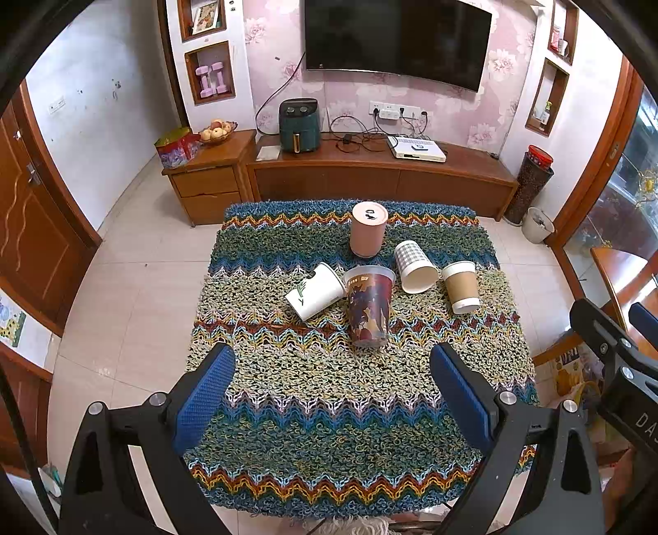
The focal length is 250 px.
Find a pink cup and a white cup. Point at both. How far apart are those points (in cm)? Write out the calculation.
Pink cup: pixel (369, 216), depth ~ 43.8 cm
White cup: pixel (313, 294), depth ~ 39.9 cm
Offset in the image plane ~ 16.5 cm
Depth offset = 43.8 - 39.9 = 3.9 cm
Distance = sqrt(offset in the image plane**2 + depth offset**2) = sqrt(16.5**2 + 3.9**2) = 17.0 cm
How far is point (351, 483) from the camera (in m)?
0.280
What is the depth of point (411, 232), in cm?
55.4
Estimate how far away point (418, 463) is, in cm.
29.2
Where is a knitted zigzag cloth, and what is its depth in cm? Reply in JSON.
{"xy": [323, 426], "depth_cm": 33.4}
